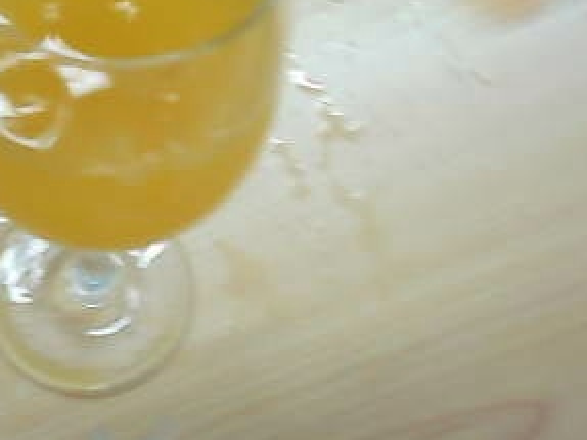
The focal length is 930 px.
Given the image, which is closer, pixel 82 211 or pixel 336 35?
pixel 82 211

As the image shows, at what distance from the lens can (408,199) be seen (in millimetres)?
378

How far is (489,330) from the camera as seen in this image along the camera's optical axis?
362 millimetres

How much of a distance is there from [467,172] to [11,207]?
0.779ft

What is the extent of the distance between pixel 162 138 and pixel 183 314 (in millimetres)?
176

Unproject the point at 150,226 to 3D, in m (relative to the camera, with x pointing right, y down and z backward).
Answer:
(-0.030, 0.001, -0.197)

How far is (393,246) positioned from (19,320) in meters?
0.14

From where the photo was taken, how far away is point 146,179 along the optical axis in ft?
0.58

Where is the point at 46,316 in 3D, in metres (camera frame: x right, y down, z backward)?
(-0.087, 0.034, -0.324)

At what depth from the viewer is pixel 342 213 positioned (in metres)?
0.37

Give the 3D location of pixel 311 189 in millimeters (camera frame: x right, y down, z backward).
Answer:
(7, -12, -370)

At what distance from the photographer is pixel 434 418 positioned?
34.3cm

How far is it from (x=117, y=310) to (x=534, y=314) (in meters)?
0.16

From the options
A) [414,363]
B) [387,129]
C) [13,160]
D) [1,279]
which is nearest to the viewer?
[13,160]

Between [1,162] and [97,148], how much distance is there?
0.02 meters

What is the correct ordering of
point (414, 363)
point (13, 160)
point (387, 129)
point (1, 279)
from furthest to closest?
point (387, 129) → point (414, 363) → point (1, 279) → point (13, 160)

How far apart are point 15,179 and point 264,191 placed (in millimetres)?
193

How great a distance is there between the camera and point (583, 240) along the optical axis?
38.8cm

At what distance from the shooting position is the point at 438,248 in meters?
0.37

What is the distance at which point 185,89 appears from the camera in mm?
163

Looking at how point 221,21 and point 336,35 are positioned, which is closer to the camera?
point 221,21

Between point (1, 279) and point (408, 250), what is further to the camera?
point (408, 250)

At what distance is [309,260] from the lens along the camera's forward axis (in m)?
0.36
